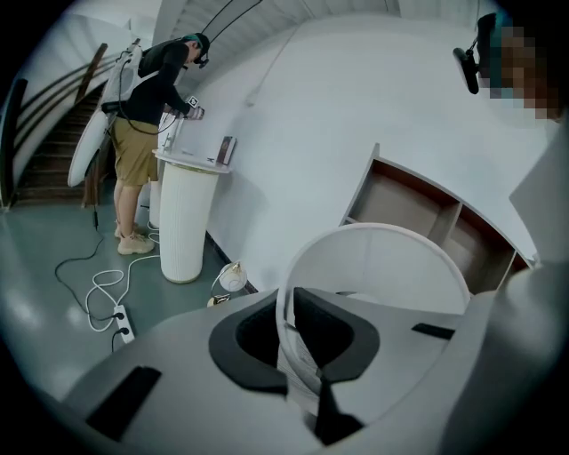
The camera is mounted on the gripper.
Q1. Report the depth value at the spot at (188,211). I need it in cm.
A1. Approximately 61.3 centimeters.

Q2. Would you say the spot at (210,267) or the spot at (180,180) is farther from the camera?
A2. The more distant is the spot at (210,267).

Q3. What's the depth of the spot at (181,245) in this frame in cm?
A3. 66.3 centimeters or so.

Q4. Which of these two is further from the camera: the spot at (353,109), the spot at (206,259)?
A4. The spot at (206,259), I'd say.

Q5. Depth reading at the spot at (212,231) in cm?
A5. 119.8 centimeters or so.

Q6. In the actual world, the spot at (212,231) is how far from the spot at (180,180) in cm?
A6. Just about 76.6 centimeters.

